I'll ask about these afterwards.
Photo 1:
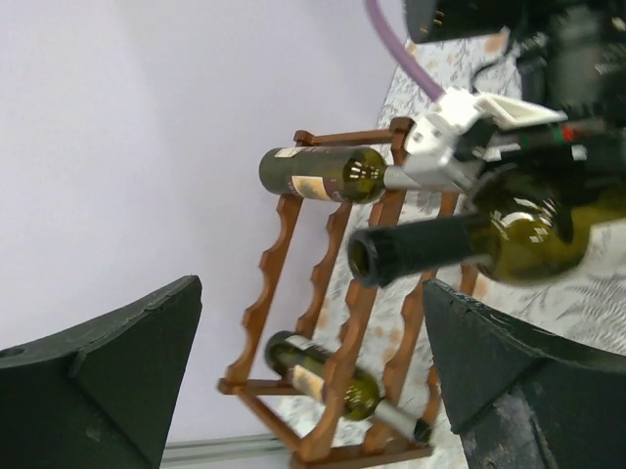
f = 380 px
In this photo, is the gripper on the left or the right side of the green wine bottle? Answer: left
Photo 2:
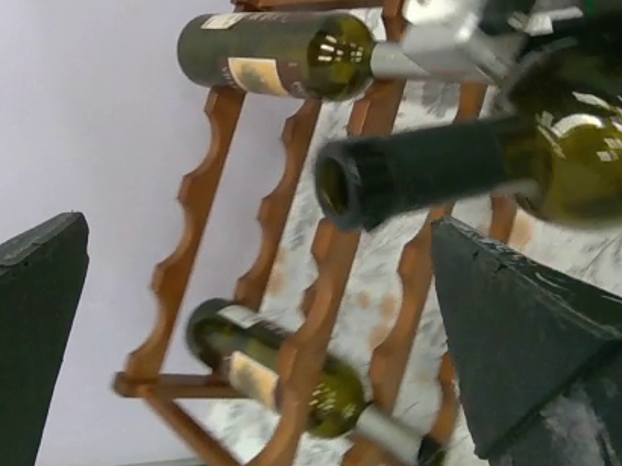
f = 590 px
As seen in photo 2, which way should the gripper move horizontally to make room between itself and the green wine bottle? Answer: left
